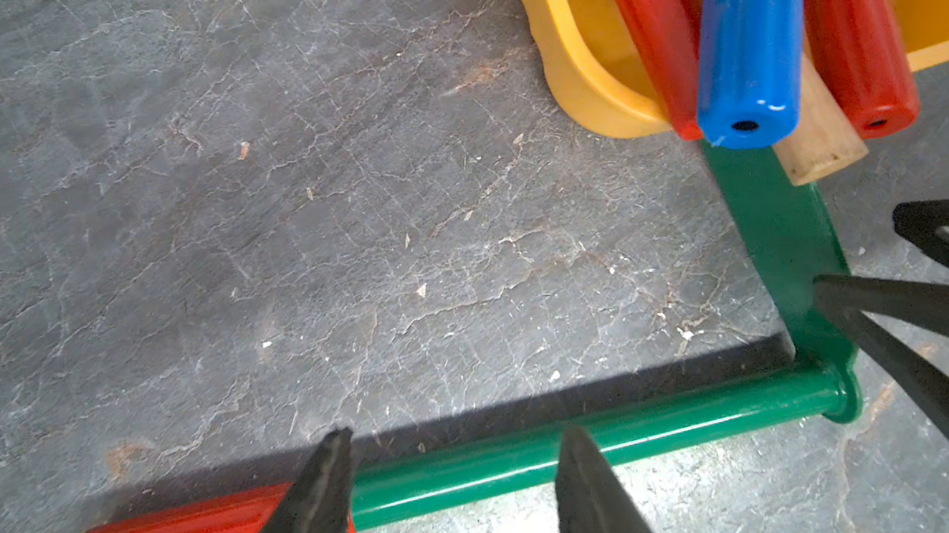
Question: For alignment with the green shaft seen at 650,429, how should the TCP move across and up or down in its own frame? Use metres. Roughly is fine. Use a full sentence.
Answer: Move the gripper 0.09 m to the right and 0.09 m down.

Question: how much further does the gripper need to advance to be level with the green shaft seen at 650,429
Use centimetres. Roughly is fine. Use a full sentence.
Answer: Moving straight along its axis, the tool tip reaches the level of the green shaft seen at 650,429 after 8 cm.

